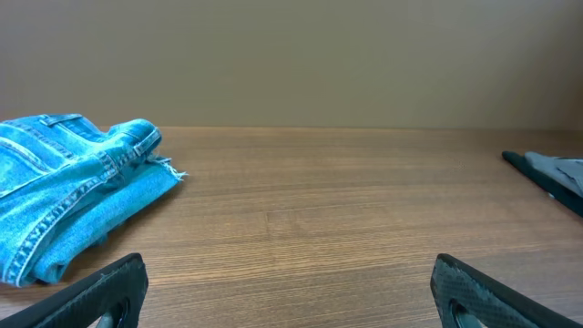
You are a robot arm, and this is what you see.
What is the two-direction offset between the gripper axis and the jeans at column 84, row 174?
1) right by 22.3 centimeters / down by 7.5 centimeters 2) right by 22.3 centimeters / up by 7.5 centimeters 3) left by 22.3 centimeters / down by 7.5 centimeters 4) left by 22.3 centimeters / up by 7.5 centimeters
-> 3
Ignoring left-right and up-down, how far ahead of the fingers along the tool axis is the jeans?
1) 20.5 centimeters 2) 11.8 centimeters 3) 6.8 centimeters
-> 1
